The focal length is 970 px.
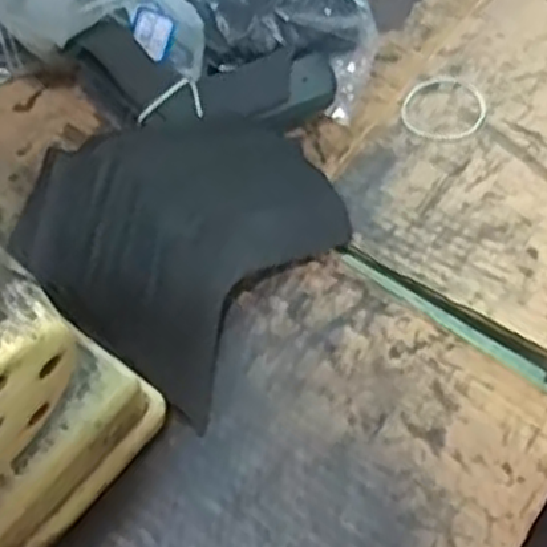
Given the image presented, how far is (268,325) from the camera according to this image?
0.533m

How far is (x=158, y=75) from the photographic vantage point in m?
0.582

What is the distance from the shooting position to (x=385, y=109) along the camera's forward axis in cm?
62.3

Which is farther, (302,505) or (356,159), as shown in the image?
(356,159)

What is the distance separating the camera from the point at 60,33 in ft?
1.810

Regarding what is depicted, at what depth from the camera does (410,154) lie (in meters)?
0.596

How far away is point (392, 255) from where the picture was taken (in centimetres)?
55.5

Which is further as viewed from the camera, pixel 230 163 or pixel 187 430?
pixel 230 163

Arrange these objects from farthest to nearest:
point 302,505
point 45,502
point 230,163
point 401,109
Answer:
point 401,109 → point 230,163 → point 302,505 → point 45,502

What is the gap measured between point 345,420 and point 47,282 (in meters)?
0.175

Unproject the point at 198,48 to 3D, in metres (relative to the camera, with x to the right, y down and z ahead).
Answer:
(-0.045, -0.136, 0.583)

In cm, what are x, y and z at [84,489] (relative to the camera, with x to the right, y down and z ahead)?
(-8.6, 9.8, 45.1)

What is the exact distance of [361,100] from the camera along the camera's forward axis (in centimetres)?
60.7

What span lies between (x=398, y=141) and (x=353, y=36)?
71 millimetres

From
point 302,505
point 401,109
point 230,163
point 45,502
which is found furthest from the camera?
point 401,109

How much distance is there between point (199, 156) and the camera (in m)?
0.546

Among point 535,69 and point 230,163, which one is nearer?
point 230,163

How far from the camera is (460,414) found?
1.692 feet

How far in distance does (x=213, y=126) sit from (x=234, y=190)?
4.0 cm

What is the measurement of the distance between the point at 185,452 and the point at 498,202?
0.235 meters

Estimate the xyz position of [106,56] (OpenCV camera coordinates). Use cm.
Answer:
(-9.9, -12.9, 57.2)

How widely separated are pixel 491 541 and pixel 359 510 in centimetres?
6.7

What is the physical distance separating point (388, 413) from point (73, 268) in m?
0.182
